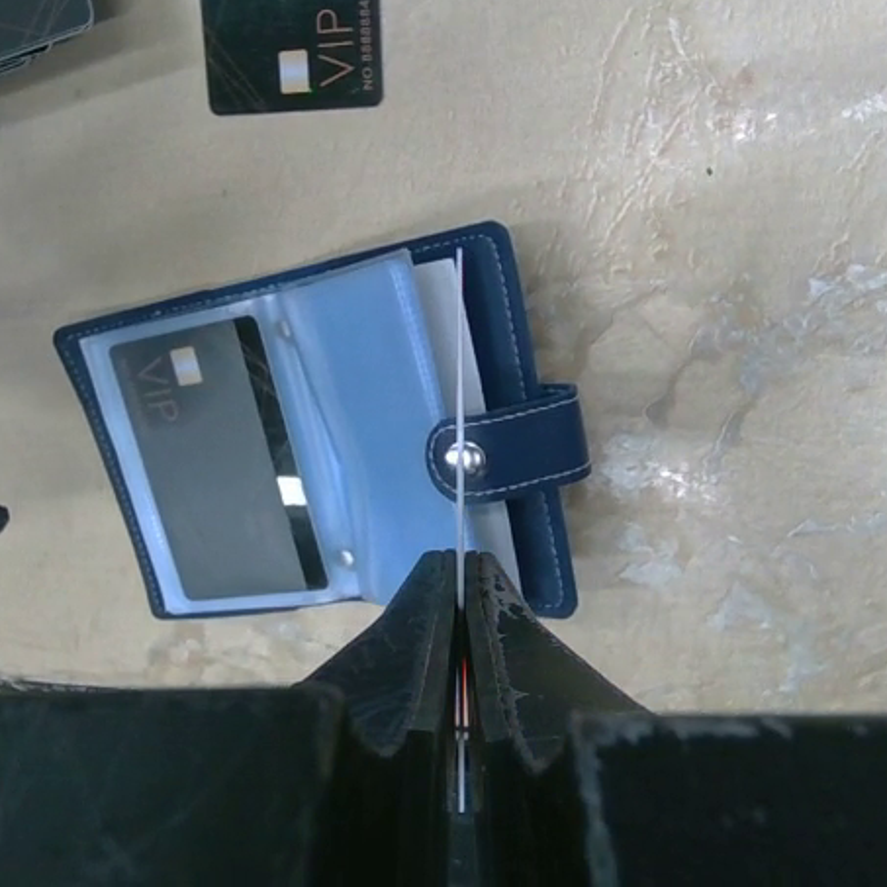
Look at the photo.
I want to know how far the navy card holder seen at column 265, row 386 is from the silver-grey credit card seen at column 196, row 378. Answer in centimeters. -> 2
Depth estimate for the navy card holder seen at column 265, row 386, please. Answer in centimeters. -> 25
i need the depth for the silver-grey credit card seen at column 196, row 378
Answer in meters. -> 0.25
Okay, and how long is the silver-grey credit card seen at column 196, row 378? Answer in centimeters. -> 8
